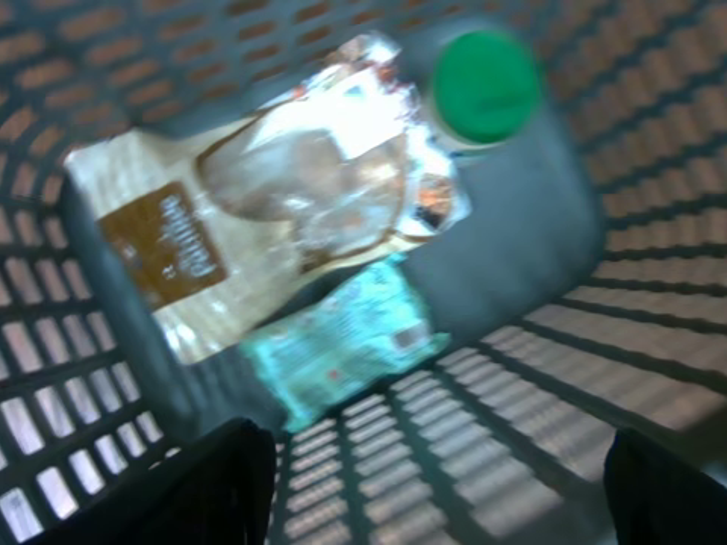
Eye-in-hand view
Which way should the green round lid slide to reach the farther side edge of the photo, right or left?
Left.
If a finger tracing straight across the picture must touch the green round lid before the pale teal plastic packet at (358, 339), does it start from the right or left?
Right.
